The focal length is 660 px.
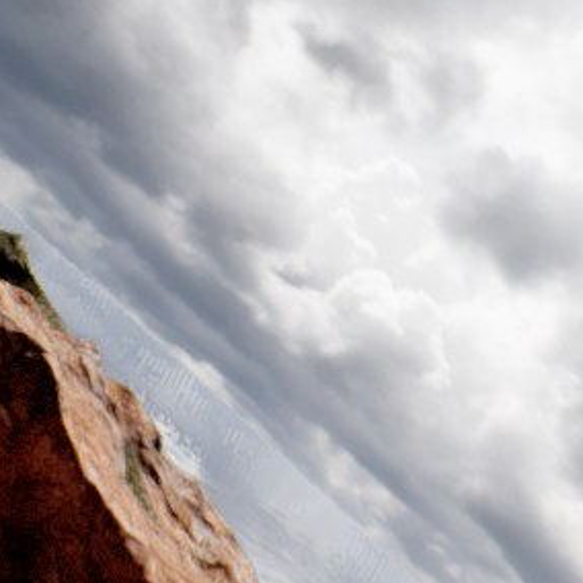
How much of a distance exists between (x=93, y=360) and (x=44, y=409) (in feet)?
44.4

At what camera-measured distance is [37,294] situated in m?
61.6

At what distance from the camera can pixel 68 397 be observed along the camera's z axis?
4696 centimetres

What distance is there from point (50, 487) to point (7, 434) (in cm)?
357

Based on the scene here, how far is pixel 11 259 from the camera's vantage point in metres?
62.5

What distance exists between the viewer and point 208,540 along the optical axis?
59176mm

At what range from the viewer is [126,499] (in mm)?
46002

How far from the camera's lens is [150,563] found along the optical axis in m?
41.2

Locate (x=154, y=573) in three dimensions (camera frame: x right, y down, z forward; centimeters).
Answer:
(-690, 1459, 4160)

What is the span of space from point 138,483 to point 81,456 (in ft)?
50.6

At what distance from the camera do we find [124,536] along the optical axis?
40.3 metres

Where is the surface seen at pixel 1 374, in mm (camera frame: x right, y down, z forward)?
(-15192, 3693, 39975)

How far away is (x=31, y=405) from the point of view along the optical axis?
39.3 m

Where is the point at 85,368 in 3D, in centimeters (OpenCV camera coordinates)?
(-1400, 450, 5132)

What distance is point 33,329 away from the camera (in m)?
47.9
